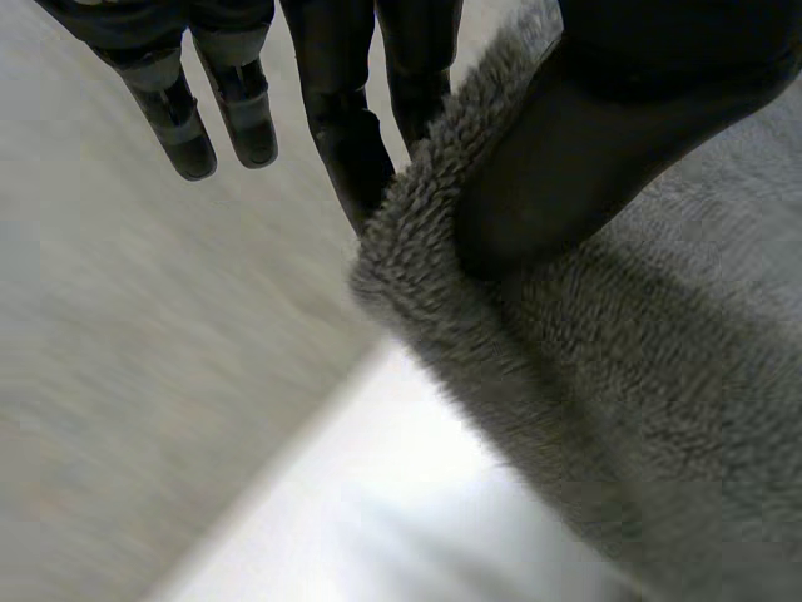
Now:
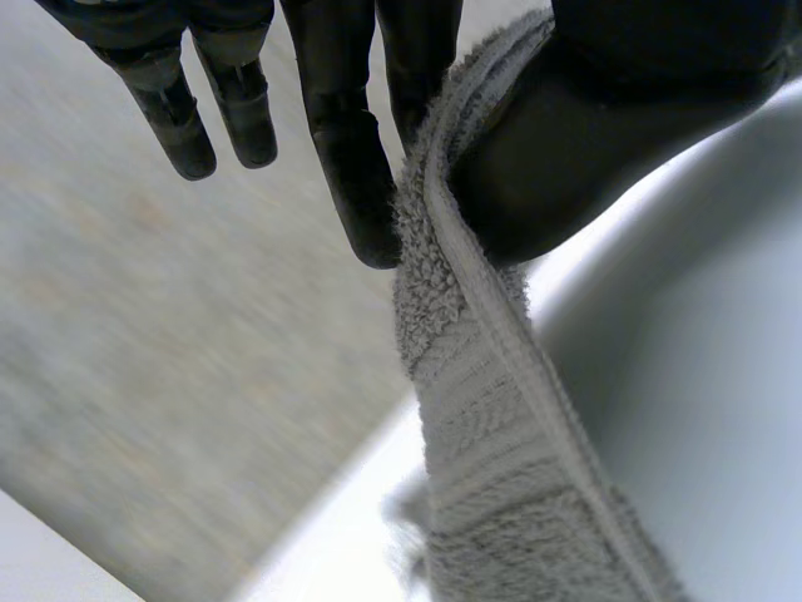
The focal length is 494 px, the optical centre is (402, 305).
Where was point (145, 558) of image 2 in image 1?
out of view
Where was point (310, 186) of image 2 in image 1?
[150, 253]
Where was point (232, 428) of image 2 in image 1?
[19, 563]
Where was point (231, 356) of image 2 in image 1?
[25, 469]
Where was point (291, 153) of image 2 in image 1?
[127, 212]
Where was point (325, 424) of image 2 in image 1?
[154, 543]
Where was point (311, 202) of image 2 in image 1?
[150, 272]
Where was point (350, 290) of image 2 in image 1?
[195, 378]
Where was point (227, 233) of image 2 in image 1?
[30, 310]
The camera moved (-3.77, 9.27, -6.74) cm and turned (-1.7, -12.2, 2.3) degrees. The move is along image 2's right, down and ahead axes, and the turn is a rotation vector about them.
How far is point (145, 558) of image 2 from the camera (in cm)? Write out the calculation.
Match in image 1: out of view, so can't triangulate
Depth ≈ 57.5 cm
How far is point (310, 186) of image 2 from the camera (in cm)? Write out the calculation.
Match in image 1: (150, 253)
Lens distortion: small
Without the rotation = (150, 253) rotated by (1.7, 12.2, -2.3) degrees = (269, 250)
Disparity in y = 250 - 186 = 64 px
Pixels from centre = 250 - 305 = -55 px
Depth = (focal length * move down - pixels from centre * move ahead) / disparity = (494 * 9.27 - (-55) * (-6.74)) / 64 = (4579.38 - 370.7) / 64 = 4208.68 / 64 = 65.8 cm
